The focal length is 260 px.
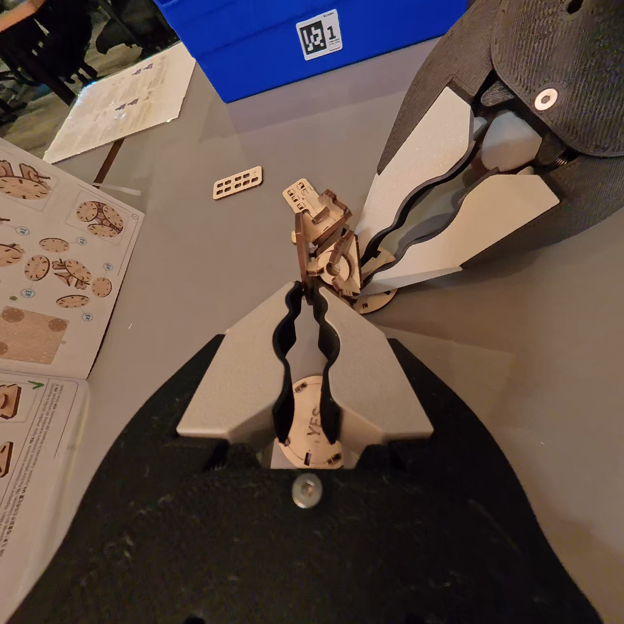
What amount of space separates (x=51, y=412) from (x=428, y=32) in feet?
1.526

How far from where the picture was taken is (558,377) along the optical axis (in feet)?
0.430

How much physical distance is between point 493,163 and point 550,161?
0.98 inches

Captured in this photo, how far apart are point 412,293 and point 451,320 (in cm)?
2.9

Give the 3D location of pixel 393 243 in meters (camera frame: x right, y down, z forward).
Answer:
(0.058, -0.049, 0.187)

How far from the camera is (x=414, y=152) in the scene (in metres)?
0.118

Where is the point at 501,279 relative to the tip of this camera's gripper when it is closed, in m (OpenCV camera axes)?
(0.113, -0.005, 0.003)

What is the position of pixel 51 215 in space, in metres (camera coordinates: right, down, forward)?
(-0.228, -0.085, 0.229)

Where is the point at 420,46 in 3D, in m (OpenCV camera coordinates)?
(0.106, -0.261, 0.257)

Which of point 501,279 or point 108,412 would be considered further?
point 108,412

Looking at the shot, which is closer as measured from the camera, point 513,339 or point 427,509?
point 427,509

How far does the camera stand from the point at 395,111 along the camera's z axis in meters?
0.235

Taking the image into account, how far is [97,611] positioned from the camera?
0.037 meters

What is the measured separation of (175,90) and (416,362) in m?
0.510

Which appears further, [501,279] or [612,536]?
[501,279]

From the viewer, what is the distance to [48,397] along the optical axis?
0.201 m

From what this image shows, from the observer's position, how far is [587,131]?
0.283 feet

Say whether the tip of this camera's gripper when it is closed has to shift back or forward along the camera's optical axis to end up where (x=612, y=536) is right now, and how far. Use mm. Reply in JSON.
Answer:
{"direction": "back", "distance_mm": 46}

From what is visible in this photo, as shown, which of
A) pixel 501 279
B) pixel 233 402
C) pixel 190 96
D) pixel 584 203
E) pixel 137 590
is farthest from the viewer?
pixel 190 96

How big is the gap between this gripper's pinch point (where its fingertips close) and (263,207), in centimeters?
12.8

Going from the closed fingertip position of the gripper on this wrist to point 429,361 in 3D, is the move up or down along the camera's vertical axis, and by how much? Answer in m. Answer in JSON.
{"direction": "down", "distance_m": 0.043}

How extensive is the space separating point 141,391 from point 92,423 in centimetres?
5.0

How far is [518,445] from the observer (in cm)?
12.6

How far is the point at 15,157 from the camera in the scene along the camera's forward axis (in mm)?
219

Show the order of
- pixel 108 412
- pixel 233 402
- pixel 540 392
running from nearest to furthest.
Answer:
pixel 233 402 → pixel 540 392 → pixel 108 412

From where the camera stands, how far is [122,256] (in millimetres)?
266

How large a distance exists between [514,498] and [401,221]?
12.2cm
